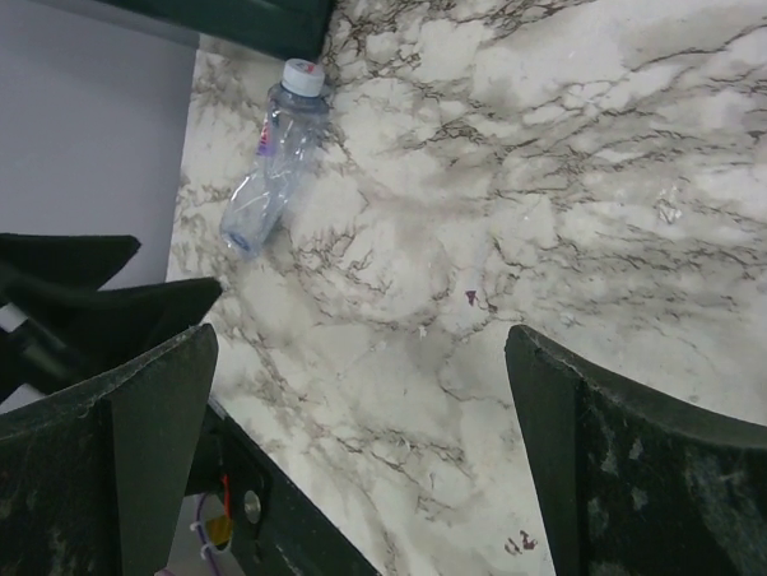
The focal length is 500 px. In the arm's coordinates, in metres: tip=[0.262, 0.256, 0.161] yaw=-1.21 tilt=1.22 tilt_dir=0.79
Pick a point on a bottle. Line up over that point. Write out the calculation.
Bottle: pixel (293, 126)
Spot straight below the gripper: (590, 341)
Error right in the image ≈ -0.223 m
Error up in the image ≈ 0.182 m
Image right, in the arm's axes = (cos(yaw), sin(yaw)) = (cos(-1.21), sin(-1.21)) = (0.353, -0.936)
Image up, in the arm's axes = (-sin(yaw), cos(yaw)) = (0.936, 0.353)
Move = error right × image right + error up × image up = -0.223 × (0.353, -0.936) + 0.182 × (0.936, 0.353) = (0.092, 0.273) m
New position = tip + move = (0.262, 0.256) + (0.092, 0.273) = (0.354, 0.529) m
Distance to move = √(0.092² + 0.273²) = 0.288 m
Lined up before moving (within 0.02 m)? 0.288 ≥ 0.02, so no
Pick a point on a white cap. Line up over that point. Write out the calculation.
White cap: pixel (302, 79)
Spot straight below the gripper: (590, 341)
Error right in the image ≈ -0.190 m
Error up in the image ≈ 0.205 m
Image right, in the arm's axes = (cos(yaw), sin(yaw)) = (cos(-1.21), sin(-1.21)) = (0.353, -0.936)
Image up, in the arm's axes = (-sin(yaw), cos(yaw)) = (0.936, 0.353)
Move = error right × image right + error up × image up = -0.190 × (0.353, -0.936) + 0.205 × (0.936, 0.353) = (0.125, 0.250) m
New position = tip + move = (0.262, 0.256) + (0.125, 0.250) = (0.387, 0.506) m
Distance to move = √(0.125² + 0.250²) = 0.280 m
Lined up before moving (within 0.02 m)? 0.280 ≥ 0.02, so no
